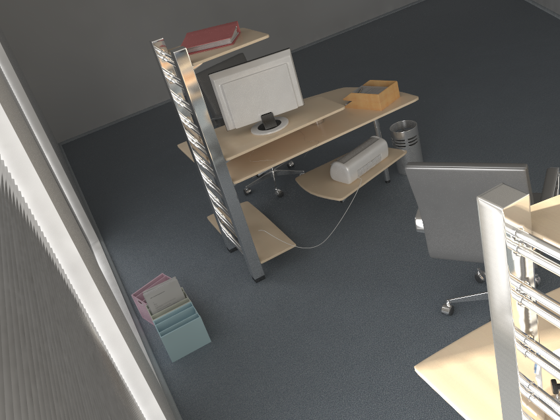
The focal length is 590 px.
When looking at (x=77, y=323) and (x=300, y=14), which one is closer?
(x=77, y=323)

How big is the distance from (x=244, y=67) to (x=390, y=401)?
2.04 m

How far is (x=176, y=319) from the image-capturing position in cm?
346

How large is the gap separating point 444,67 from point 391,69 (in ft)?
2.14

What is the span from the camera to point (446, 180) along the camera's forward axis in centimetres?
241

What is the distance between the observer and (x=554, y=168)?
8.56 ft

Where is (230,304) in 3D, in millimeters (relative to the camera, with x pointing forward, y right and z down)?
(3715, -313, 592)

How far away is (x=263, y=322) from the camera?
11.4 ft

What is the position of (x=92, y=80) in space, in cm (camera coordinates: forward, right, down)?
(731, -233, -162)

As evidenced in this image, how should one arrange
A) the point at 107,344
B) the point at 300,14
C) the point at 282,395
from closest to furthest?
the point at 107,344, the point at 282,395, the point at 300,14

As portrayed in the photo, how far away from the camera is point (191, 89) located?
318 cm

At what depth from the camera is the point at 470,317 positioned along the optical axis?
10.1 ft

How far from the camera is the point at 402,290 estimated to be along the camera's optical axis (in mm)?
3389

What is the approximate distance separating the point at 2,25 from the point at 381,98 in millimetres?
4980

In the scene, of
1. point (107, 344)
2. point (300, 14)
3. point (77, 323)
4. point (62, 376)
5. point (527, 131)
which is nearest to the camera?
point (62, 376)

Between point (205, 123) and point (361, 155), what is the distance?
1243 mm

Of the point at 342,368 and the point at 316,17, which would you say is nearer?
the point at 342,368

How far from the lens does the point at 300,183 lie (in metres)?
4.24

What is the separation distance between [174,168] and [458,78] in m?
3.00

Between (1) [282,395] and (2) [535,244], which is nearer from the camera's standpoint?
(2) [535,244]

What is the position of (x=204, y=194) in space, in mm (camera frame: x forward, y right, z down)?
(5144, -661, -137)

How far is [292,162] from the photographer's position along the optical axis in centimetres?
512

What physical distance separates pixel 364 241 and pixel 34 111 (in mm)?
2537
